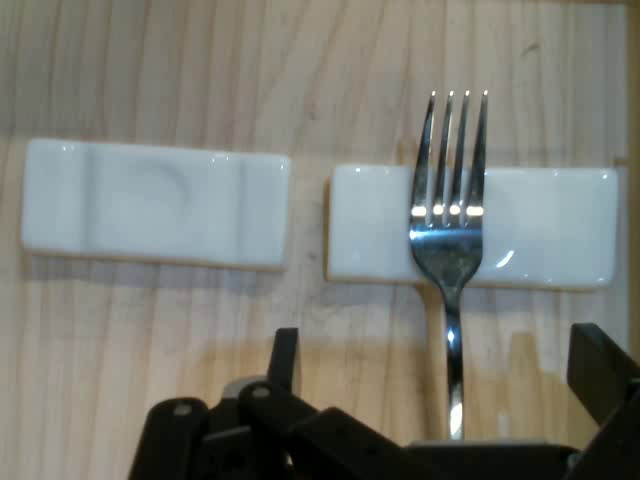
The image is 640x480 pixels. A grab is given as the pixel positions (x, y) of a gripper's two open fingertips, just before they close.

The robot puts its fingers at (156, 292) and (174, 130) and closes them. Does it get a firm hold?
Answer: Yes

